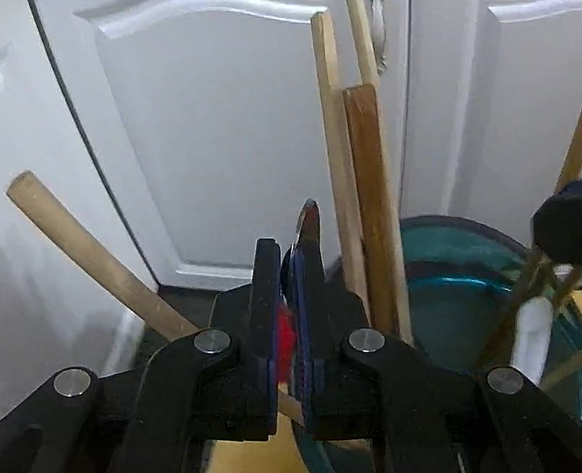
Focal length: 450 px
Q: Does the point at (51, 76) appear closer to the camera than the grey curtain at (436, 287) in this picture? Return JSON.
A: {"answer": null}
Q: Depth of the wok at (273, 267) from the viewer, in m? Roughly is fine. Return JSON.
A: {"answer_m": null}
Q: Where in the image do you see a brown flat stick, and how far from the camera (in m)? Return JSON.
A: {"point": [369, 197], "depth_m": 0.15}
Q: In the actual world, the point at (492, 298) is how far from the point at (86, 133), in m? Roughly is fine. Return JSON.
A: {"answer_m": 0.59}
